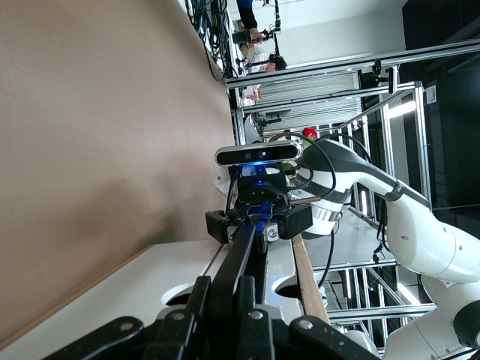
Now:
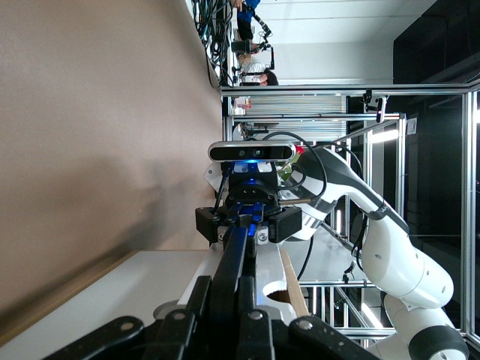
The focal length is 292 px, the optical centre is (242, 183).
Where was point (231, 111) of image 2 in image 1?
[240, 103]
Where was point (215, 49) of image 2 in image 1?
[214, 42]
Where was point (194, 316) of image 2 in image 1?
on the gripper
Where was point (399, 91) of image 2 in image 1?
[410, 58]
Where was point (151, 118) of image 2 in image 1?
[154, 115]
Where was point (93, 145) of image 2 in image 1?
[95, 147]
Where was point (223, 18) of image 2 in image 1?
[218, 8]
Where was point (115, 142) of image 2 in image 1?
[118, 141]
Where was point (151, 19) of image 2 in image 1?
[141, 18]
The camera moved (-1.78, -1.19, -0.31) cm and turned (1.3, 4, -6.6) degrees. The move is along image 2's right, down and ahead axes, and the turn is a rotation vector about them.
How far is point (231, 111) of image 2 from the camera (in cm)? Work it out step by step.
Same point in image 1: (240, 103)
Lens distortion: small
Without the rotation = (240, 103) rotated by (-1.3, -4, 6.6) degrees = (228, 109)
Shift in x = 228 - 231 = -3 px, too small to triangulate
Depth by eye ≈ 190.3 cm
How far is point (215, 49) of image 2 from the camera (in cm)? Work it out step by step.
Same point in image 1: (214, 42)
Lens distortion: small
Without the rotation = (214, 42) rotated by (-1.3, -4, 6.6) degrees = (210, 46)
Shift in x = 210 - 215 = -5 px, too small to triangulate
Depth by eye ≈ 114.1 cm
